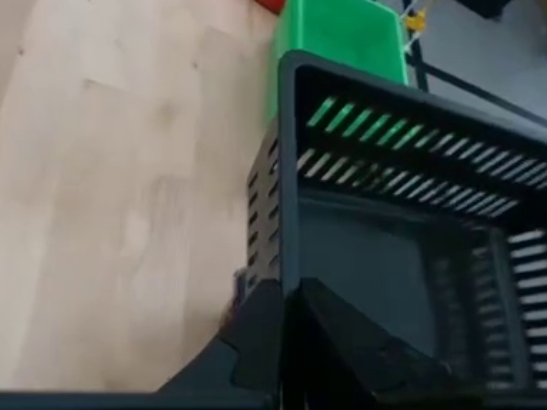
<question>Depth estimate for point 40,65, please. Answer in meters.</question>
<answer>Point 40,65 sits about 0.321 m away.</answer>
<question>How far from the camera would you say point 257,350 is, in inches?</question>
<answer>The depth is 2.7 in.</answer>
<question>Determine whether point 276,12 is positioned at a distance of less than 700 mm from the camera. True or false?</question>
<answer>True.</answer>
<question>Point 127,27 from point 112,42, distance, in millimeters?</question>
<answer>That's roughly 23 mm.</answer>
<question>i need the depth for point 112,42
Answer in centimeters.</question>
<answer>Maybe 36.0 cm.</answer>
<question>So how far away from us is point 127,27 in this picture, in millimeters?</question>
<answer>374 mm from the camera.</answer>
